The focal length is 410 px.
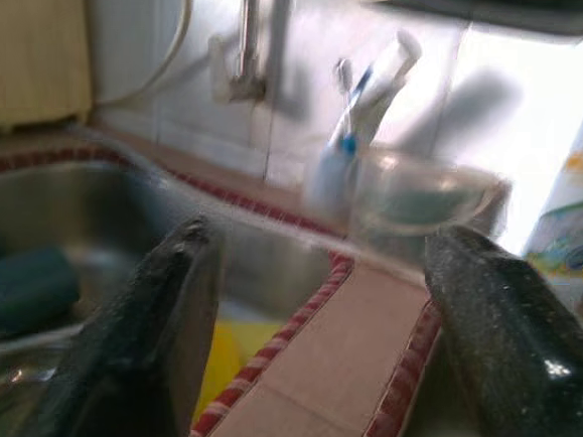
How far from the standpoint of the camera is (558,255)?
0.971ft

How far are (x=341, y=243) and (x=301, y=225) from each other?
0.195 feet

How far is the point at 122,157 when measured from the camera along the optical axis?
53.0 centimetres

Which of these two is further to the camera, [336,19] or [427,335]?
[336,19]

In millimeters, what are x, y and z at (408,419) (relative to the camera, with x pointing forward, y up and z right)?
(229, -114, 66)

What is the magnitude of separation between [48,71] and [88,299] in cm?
30.7

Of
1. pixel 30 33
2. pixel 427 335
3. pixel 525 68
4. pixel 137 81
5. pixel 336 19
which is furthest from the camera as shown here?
pixel 137 81

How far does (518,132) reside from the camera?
37.1cm

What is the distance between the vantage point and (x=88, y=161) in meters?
0.526

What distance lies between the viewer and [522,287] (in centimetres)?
6.6

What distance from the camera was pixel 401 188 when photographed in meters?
0.319

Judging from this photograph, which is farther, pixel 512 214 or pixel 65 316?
pixel 65 316

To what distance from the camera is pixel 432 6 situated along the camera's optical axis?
362 millimetres

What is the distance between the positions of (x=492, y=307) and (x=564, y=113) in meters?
0.262

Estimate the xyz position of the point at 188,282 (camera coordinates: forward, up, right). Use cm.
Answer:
(7.0, -1.1, -1.8)

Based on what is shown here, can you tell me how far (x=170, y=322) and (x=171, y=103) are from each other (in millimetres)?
556

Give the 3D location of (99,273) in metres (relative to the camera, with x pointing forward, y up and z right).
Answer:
(0.527, -0.071, -0.250)

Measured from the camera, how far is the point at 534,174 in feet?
0.950

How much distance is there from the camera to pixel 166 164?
52.5 cm

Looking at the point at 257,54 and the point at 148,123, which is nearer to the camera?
the point at 257,54

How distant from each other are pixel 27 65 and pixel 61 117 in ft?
0.262

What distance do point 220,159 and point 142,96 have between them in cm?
15.8

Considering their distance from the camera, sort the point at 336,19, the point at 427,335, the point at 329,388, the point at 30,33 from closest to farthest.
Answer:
the point at 329,388, the point at 427,335, the point at 336,19, the point at 30,33
